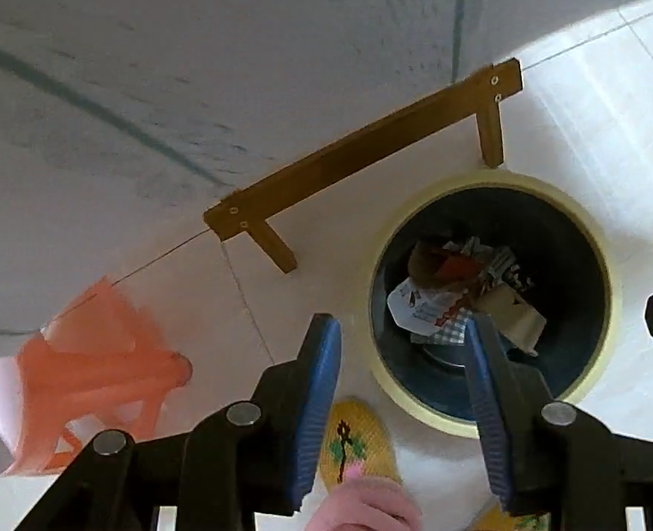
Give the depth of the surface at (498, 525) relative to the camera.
About 60.1 centimeters.
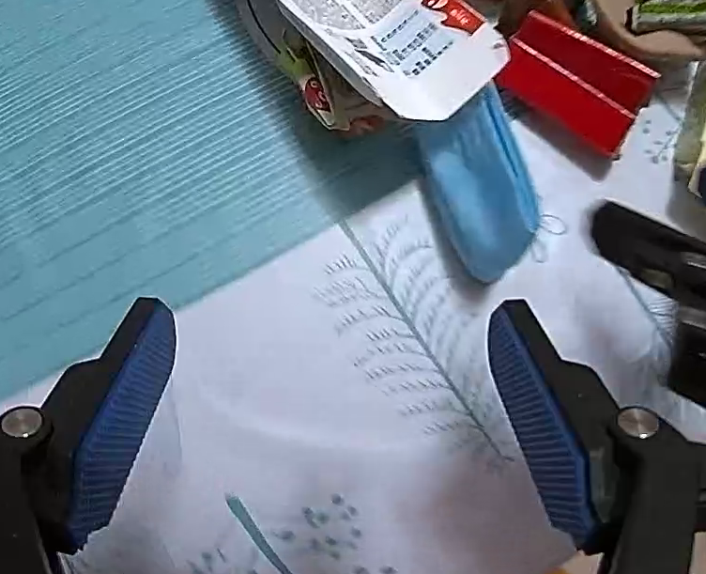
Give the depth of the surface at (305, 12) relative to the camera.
About 24.9 centimeters.
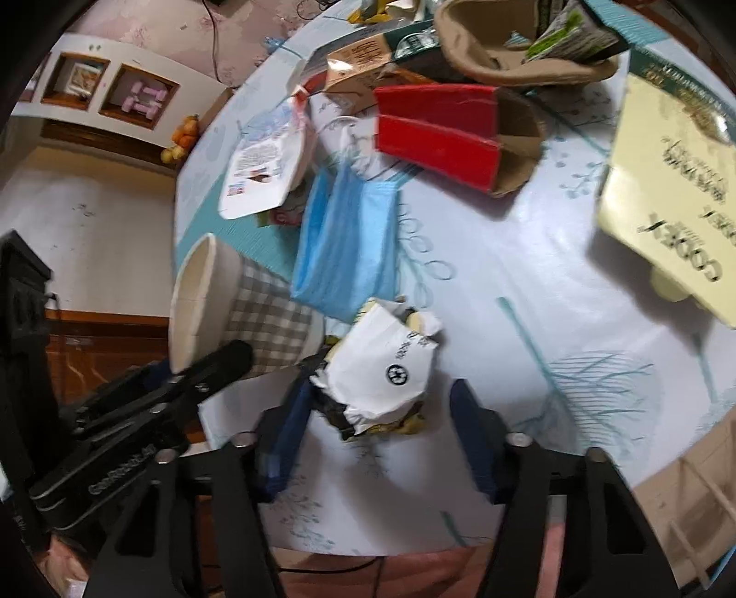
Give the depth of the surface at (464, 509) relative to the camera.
About 11.6 centimeters.
